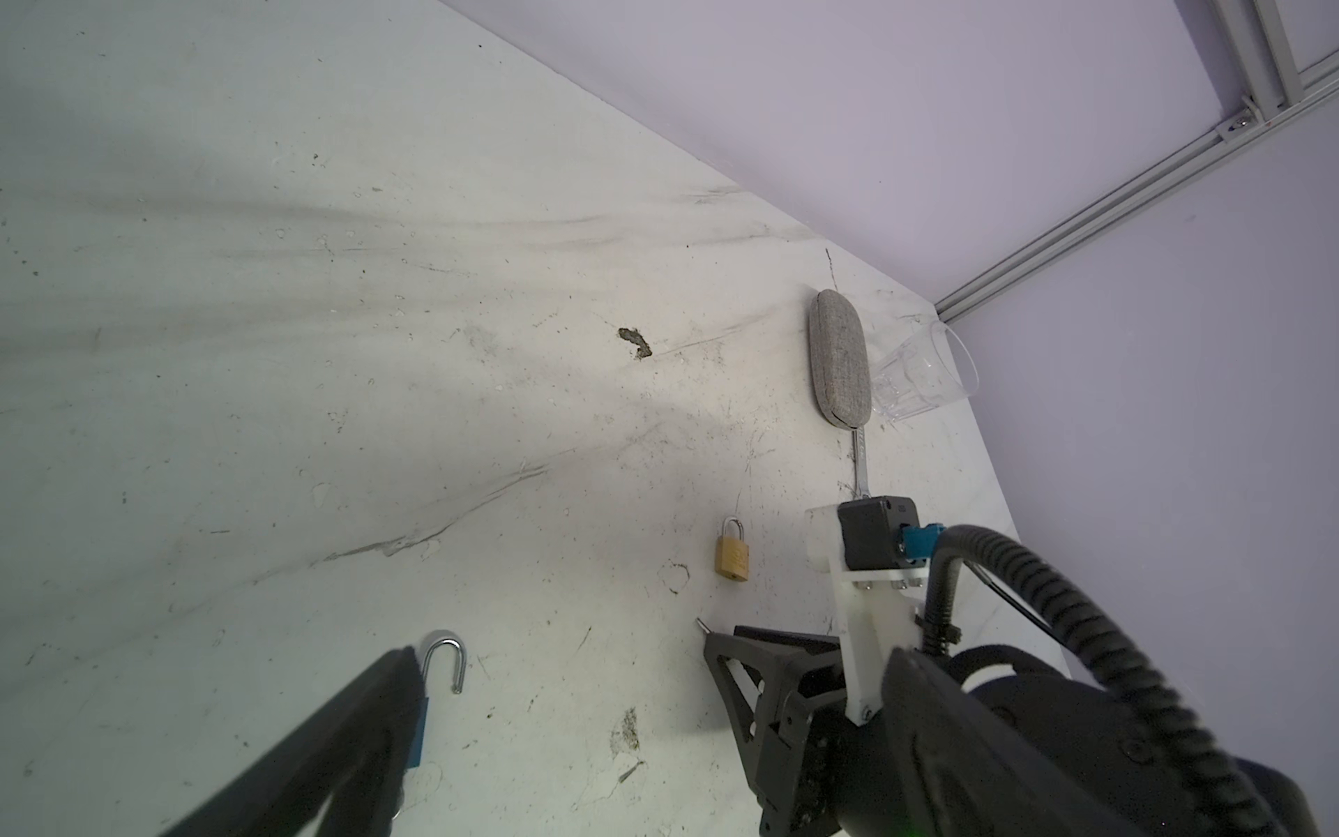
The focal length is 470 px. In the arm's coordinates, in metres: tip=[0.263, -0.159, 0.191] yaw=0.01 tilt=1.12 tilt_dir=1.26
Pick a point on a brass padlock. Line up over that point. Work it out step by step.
Brass padlock: pixel (732, 550)
Spot straight below the gripper: (447, 711)
Error right in the image ≈ 0.169 m
Error up in the image ≈ 0.091 m
Image right, in the arm's axes = (cos(yaw), sin(yaw)) = (cos(0.01), sin(0.01)) = (1.000, 0.010)
Image up, in the arm's axes = (-sin(yaw), cos(yaw)) = (-0.010, 1.000)
Move = error right × image right + error up × image up = 0.169 × (1.000, 0.010) + 0.091 × (-0.010, 1.000) = (0.168, 0.093) m
Goal = tip + move = (0.263, -0.159) + (0.168, 0.093) = (0.431, -0.066) m
Length of the move = √(0.168² + 0.093²) = 0.192 m
Already lined up (within 0.02 m)? 0.192 ≥ 0.02, so no
